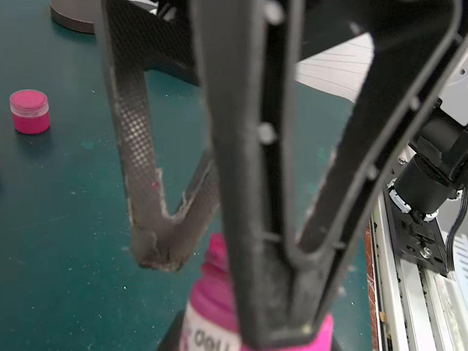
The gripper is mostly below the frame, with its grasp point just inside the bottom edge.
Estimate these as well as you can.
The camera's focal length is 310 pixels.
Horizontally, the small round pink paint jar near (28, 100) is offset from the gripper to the left.
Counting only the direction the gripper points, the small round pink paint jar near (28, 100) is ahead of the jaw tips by 25.4 cm.
